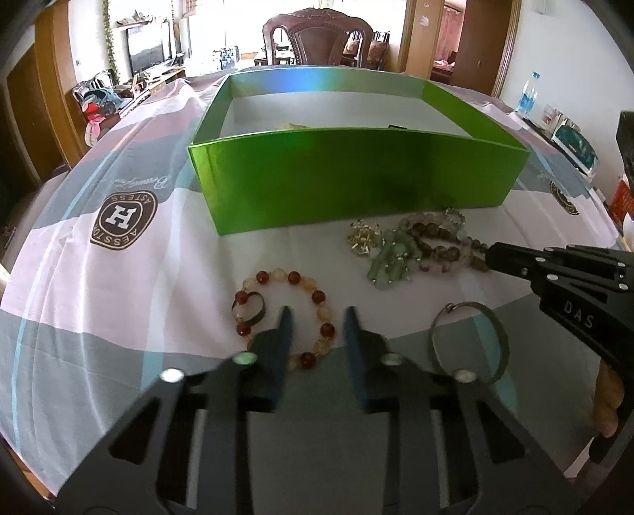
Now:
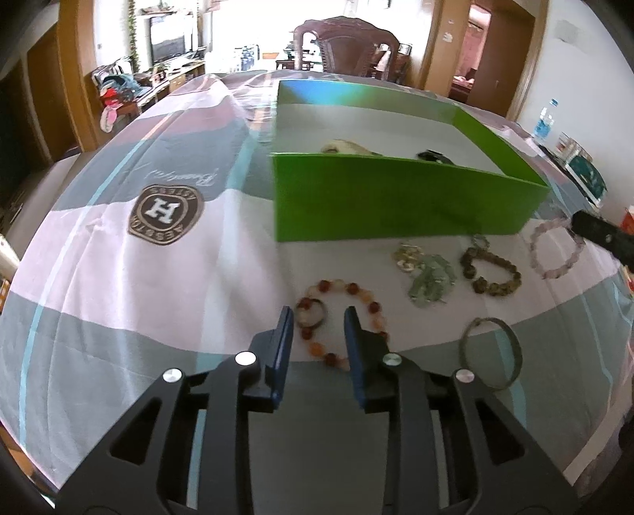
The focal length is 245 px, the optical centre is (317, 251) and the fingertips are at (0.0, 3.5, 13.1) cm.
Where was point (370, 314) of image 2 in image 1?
[314, 305]
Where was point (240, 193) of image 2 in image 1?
[187, 191]
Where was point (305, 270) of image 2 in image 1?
[246, 262]
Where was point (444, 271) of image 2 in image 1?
[406, 250]
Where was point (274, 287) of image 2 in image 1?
[212, 282]
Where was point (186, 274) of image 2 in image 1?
[137, 276]
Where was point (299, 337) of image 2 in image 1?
[236, 333]
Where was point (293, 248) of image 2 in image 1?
[235, 240]
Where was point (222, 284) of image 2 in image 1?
[166, 283]
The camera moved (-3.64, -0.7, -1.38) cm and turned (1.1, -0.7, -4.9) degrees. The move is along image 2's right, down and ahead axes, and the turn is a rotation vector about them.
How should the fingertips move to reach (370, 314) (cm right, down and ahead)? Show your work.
In image 1: (314, 305)
Lens distortion: small
With the camera's turn undone = (314, 305) rotated by (-1.1, 0.7, 4.9) degrees = (312, 310)
Disparity in x = 312 − 370 = -58 px
Pixels from centre = 312 − 317 = -5 px
Depth = (focal length × move right − pixels from centre × move ahead) / disparity = (245 × (-3.64) − (-5) × (-1.38)) / (-58) = (-891.8 − 6.9) / (-58) = -898.7 / (-58) = 15.5 cm
Right of the camera ≈ 3.5 cm
Down from the camera ≈ 4.2 cm
From the fingertips = (right, down, depth) − fingertips = (3.5, 4.2, 15.5) − (0.0, 3.5, 13.1) = (3.5, 0.7, 2.4) cm
If I closed now, would that point be between the fingertips? no
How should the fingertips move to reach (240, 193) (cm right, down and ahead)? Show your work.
In image 1: (187, 191)
Lens distortion: too large to triangulate
Estimated depth ≈ 20.0 cm
Right of the camera ≈ -6.6 cm
Down from the camera ≈ -5.0 cm
From the fingertips = (right, down, depth) − fingertips = (-6.6, -5.0, 20.0) − (0.0, 3.5, 13.1) = (-6.6, -8.5, 6.9) cm
If I closed now, would that point be between the fingertips? no
